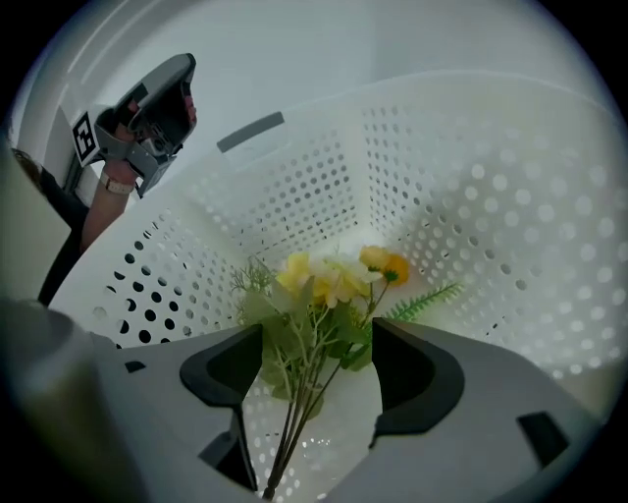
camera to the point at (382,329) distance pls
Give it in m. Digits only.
0.067

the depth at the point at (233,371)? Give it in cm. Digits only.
5.1

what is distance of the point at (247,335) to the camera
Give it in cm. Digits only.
6.6

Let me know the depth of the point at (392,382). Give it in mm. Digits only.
56

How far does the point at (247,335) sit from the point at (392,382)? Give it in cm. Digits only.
7.8

